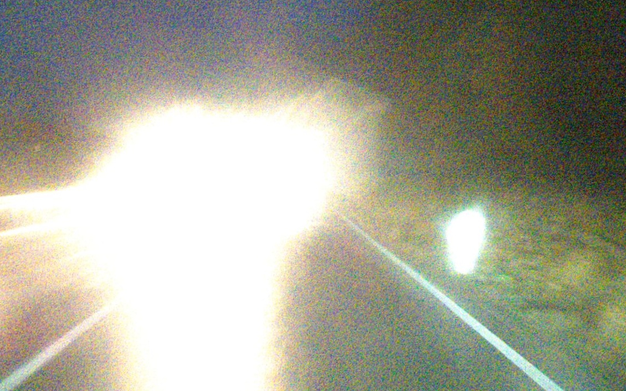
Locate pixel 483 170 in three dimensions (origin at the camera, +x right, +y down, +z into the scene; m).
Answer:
(6.28, -0.90, 34.45)

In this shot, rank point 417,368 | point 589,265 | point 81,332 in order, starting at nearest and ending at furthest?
point 417,368 < point 81,332 < point 589,265

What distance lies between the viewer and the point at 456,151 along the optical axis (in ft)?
132

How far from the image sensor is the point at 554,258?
550 inches

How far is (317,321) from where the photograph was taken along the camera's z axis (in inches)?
368

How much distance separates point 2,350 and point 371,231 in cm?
1513

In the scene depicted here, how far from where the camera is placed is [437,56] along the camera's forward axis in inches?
1563

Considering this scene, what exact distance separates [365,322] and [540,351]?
6.28 ft

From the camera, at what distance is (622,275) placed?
11.8m

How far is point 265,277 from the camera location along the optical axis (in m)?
13.0

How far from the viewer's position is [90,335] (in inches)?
338

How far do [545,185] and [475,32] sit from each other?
15.9 m

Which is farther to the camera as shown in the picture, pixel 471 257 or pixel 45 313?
pixel 471 257

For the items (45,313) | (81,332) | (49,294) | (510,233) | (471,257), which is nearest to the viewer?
(81,332)

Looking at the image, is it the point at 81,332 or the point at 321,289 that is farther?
the point at 321,289

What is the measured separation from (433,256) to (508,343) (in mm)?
7641

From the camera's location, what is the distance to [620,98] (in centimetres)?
2570

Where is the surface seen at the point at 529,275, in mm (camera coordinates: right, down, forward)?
(3057, 1080, 13230)

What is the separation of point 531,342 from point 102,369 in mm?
3688

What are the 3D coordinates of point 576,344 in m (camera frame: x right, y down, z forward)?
(2.32, 1.25, 8.24)

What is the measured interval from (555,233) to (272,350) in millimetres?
10079

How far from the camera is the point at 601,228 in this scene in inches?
592

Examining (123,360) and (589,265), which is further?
(589,265)
